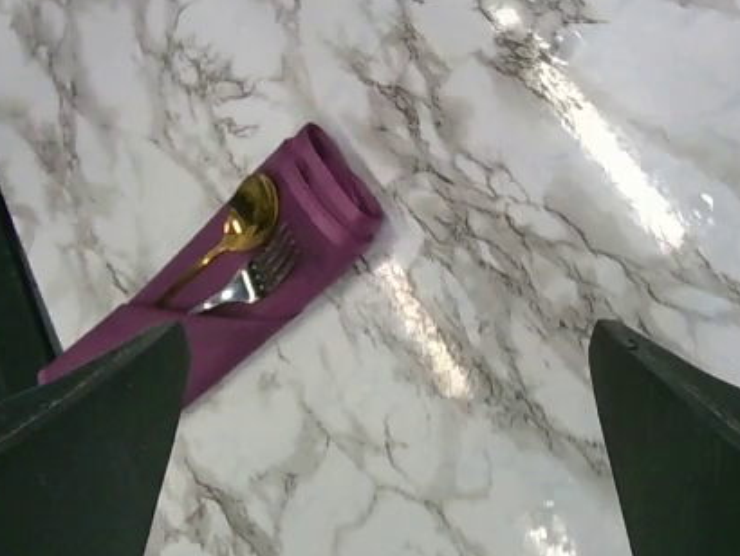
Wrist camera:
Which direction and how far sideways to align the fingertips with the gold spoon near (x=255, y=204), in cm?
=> Measured sideways from the fingers, the position of the gold spoon near (x=255, y=204) is 8.6cm to the left.
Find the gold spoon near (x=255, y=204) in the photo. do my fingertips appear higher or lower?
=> The fingertips are lower in the photo.
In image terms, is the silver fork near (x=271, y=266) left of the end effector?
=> Yep
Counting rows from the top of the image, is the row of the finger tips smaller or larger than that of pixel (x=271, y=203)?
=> The row number is larger for the finger tips.
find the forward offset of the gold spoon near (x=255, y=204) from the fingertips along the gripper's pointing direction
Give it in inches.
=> Only counting the approach direction, the gold spoon near (x=255, y=204) is forward of the fingertip plane by 8.2in.
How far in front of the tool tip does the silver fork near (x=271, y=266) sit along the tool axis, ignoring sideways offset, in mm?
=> Moving straight along its axis, the tool tip reaches the level of the silver fork near (x=271, y=266) after 181mm.
